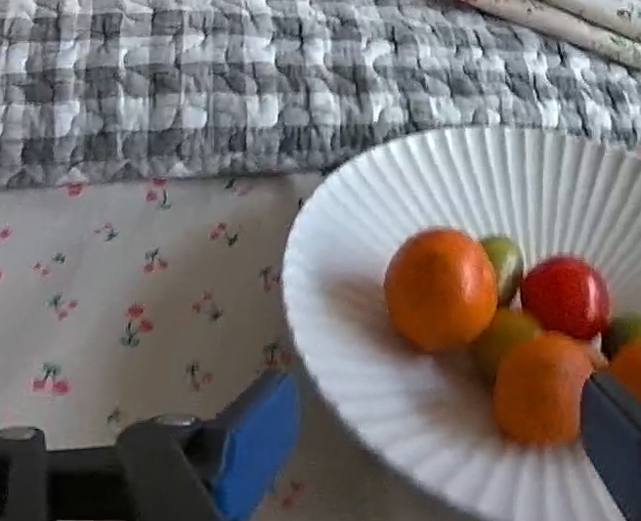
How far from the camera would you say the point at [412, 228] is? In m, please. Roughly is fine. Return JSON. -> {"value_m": 0.30}
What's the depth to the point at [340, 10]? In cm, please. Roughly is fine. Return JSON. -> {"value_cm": 38}
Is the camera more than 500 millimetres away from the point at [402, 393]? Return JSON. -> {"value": false}
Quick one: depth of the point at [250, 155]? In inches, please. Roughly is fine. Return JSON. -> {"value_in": 14}
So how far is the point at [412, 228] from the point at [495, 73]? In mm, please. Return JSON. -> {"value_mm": 125}
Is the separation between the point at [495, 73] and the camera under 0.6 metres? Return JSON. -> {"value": true}
